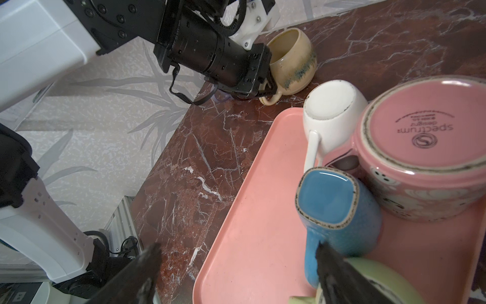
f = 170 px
fingers-to-tray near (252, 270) vertical offset, gripper frame (mm; count up as positive):
-184
wrist-cam end effector alignment to the white mug (mm; positive means right and up):
109, 48
the tray left/right from fingers (mm; use signs: + is right):
26
